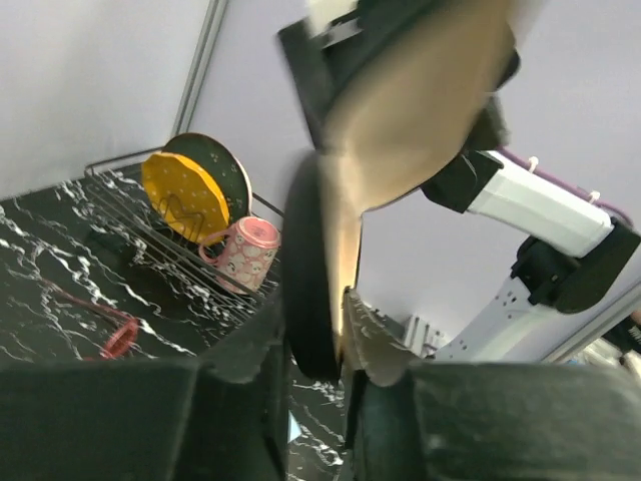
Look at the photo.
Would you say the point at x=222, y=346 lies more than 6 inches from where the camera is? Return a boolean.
false

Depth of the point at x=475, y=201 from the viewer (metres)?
0.365

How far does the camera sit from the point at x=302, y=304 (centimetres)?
9.7

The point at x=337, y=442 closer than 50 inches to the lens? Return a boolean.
true

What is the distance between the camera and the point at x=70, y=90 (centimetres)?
65.3

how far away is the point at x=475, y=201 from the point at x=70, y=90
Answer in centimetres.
67.4

